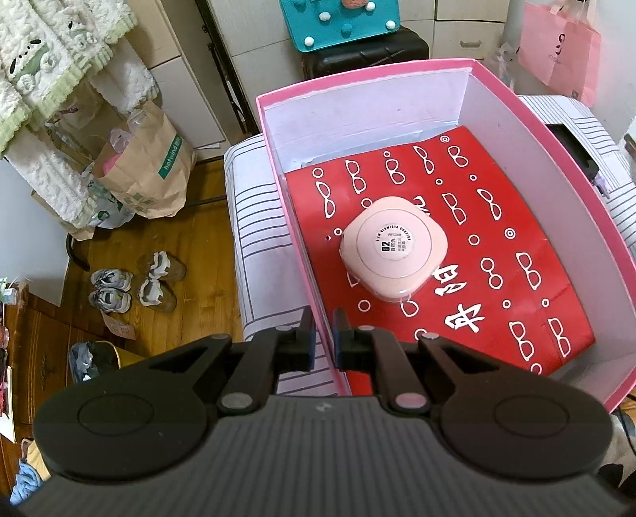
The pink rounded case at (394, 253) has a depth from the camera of nine inches.
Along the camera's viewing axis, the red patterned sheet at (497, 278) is eight inches out.
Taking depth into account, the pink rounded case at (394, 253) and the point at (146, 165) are thirty-four inches apart.
